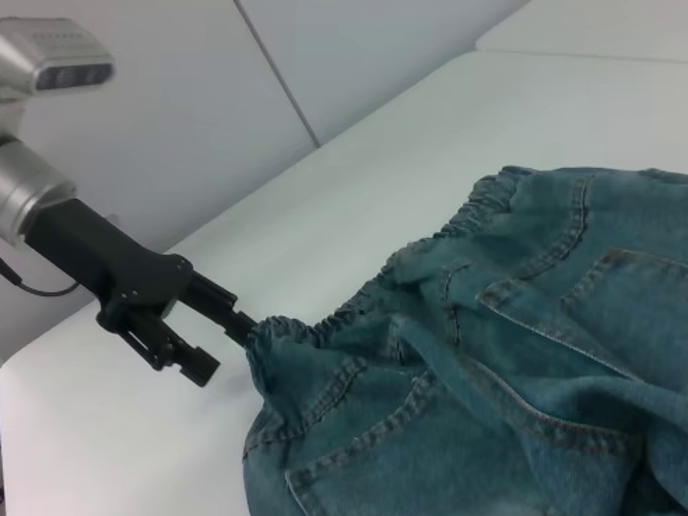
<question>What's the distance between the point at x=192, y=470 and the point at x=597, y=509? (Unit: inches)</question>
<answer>~10.8 in</answer>
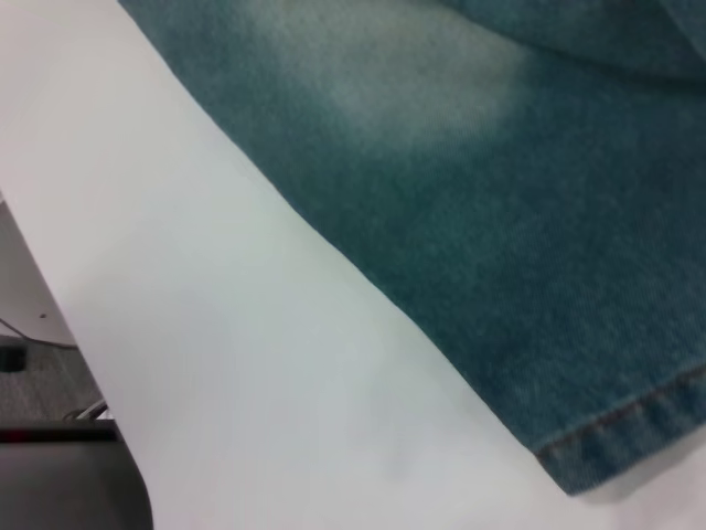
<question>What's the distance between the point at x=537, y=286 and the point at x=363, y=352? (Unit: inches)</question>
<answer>~2.7 in</answer>
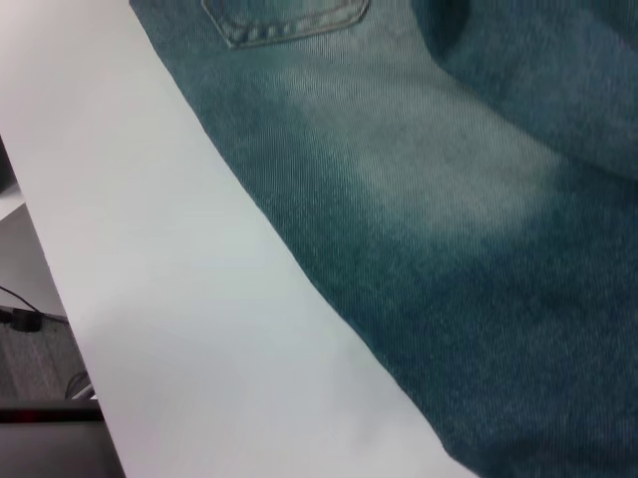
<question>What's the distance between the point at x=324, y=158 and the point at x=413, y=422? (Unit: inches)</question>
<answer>~4.5 in</answer>
